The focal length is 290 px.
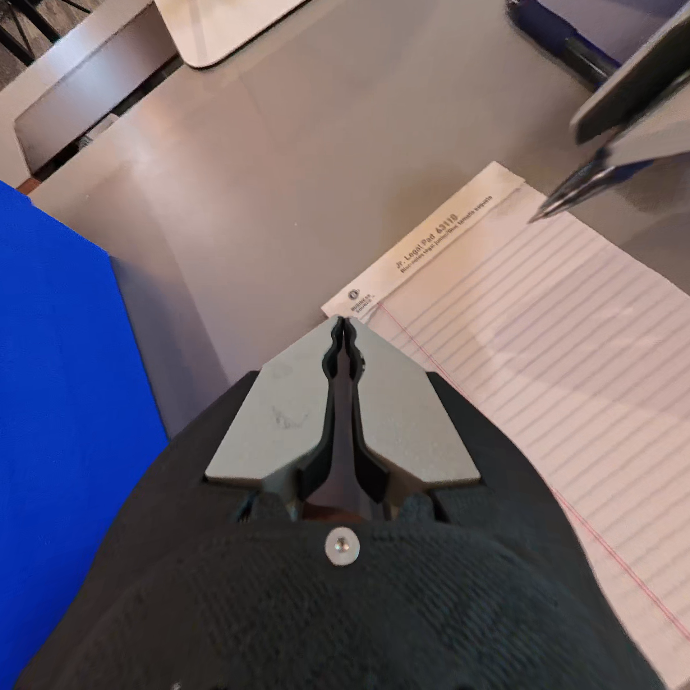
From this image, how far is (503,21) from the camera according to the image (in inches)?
7.32

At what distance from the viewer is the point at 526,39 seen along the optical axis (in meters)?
0.179

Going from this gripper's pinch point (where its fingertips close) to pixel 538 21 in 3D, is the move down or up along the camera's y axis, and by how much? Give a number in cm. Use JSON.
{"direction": "up", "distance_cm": 17.6}

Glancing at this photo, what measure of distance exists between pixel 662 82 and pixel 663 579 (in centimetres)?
16.5

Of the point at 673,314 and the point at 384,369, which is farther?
the point at 673,314

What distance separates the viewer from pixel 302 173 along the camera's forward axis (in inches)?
7.78

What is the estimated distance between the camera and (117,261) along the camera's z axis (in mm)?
221

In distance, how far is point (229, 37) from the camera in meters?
0.244

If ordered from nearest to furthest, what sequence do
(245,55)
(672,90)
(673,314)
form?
(672,90) < (673,314) < (245,55)

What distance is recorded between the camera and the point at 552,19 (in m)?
0.166

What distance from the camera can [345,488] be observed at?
0.480 feet

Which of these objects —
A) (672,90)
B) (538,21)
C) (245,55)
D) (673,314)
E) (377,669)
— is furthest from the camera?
(245,55)

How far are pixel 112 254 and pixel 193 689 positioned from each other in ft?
0.890

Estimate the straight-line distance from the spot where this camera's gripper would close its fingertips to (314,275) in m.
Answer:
0.042

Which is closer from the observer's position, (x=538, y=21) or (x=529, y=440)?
(x=529, y=440)

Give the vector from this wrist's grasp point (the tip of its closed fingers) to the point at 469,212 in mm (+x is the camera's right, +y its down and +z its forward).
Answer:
(70, -60, 10)

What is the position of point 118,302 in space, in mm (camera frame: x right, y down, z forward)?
(-158, -29, 201)

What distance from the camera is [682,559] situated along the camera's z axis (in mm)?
112

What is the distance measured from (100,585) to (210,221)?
0.212m

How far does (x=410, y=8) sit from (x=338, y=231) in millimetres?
179

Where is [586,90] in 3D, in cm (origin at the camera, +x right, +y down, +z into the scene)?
(13.6, -14.3, 16.3)

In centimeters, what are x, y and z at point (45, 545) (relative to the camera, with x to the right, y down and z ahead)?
(-9.7, 6.5, 9.4)

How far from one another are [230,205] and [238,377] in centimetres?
12.5

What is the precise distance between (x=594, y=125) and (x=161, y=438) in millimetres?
225

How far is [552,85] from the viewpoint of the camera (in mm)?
168

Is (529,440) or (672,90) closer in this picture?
(672,90)

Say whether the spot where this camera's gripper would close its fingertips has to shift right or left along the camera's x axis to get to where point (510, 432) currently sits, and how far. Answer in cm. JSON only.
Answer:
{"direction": "right", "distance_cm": 7.7}
